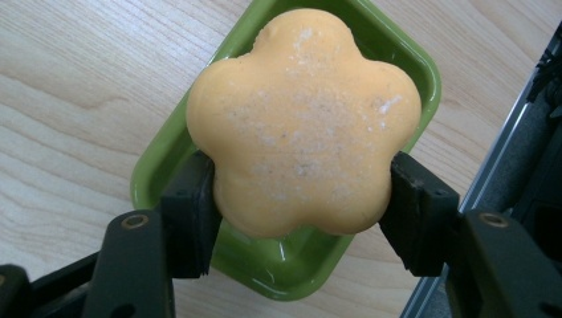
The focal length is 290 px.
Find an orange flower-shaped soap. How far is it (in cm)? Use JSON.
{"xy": [302, 126], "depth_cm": 7.3}
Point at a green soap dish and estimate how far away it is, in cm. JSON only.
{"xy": [371, 40], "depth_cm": 13.4}
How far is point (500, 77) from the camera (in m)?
0.182
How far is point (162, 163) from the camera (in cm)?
10.9
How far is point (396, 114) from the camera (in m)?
0.077
